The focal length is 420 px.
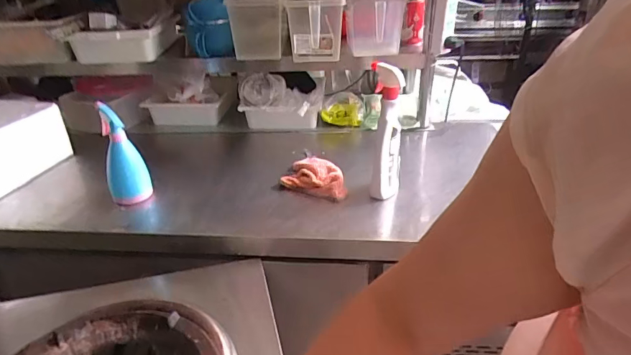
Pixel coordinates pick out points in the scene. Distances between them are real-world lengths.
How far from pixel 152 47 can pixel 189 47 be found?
0.307 ft

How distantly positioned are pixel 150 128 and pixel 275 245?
2.084 ft

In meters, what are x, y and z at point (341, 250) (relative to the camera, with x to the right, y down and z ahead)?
(0.047, 0.135, 0.783)

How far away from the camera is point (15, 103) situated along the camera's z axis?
1053 millimetres

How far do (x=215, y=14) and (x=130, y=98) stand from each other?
1.132ft

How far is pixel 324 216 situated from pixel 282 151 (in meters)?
0.329

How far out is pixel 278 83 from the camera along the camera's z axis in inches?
45.60

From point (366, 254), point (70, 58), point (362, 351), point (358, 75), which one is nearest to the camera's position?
point (362, 351)

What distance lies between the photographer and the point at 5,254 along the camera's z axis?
0.877 metres

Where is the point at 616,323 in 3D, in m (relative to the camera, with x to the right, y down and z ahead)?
(0.109, 0.052, 0.153)

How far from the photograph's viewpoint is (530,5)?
2.496 m

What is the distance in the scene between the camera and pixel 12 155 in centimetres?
93.4

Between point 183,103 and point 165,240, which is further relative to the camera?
point 183,103

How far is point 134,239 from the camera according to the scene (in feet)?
2.643

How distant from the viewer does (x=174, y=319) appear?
635 mm

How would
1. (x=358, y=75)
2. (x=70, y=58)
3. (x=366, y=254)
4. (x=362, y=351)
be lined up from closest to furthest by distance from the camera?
(x=362, y=351)
(x=366, y=254)
(x=70, y=58)
(x=358, y=75)

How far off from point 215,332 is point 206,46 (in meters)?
0.700

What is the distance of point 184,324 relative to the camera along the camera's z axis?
63.1 centimetres

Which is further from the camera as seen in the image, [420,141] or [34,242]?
[420,141]

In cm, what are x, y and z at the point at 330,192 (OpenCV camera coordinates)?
(3.1, 3.1, 88.2)

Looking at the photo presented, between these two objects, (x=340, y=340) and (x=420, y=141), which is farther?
(x=420, y=141)

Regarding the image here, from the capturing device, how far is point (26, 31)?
98.9 centimetres

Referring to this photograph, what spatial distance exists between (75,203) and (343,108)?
0.695 metres
